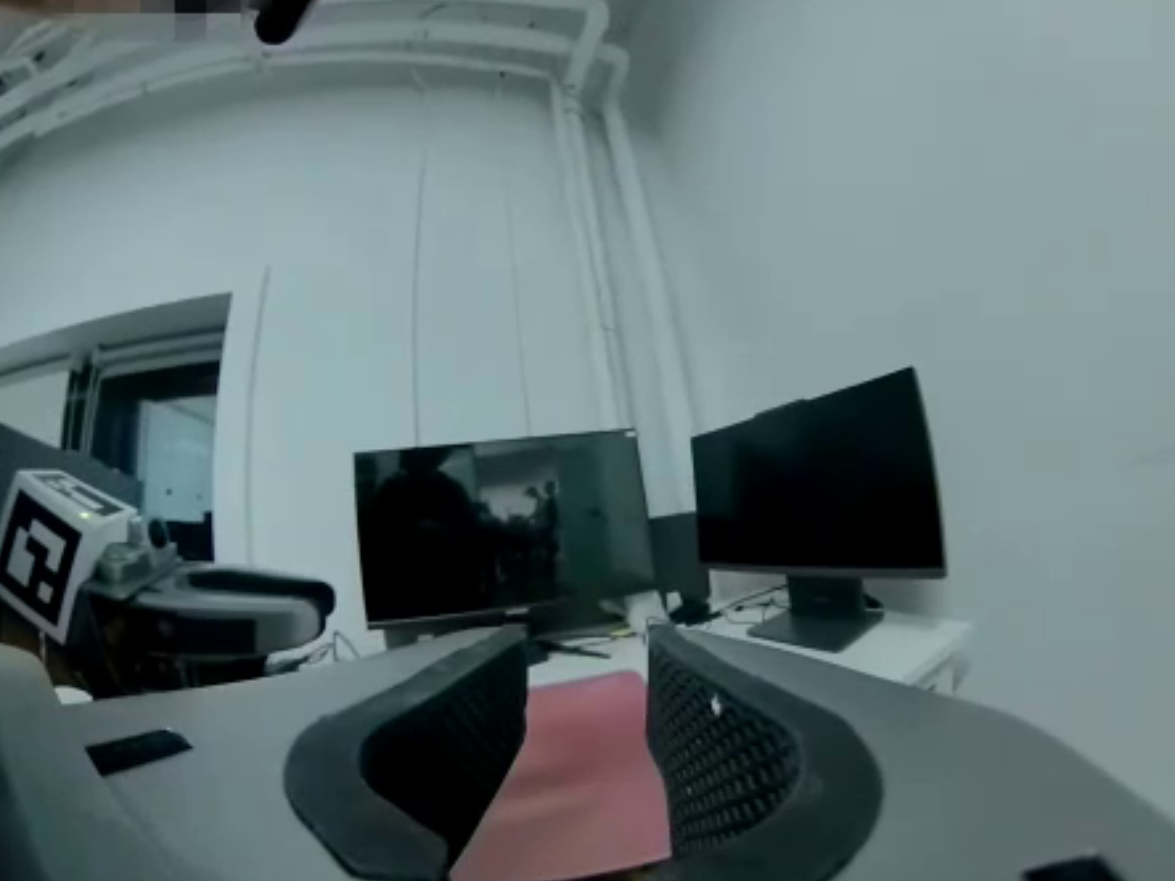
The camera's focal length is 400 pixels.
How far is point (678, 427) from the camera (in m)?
1.135
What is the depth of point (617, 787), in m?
0.341
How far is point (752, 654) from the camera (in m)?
0.084
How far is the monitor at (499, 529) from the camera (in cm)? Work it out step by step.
Actual span: about 60.4 cm
Edge pixels: (361, 542), (645, 517)
Apparent span = sqrt((645 - 361)^2 + (542 - 517)^2) = 285 px
Distance = focal length * actual span / apparent span = 400 * 60.4 / 285 = 84.8 cm
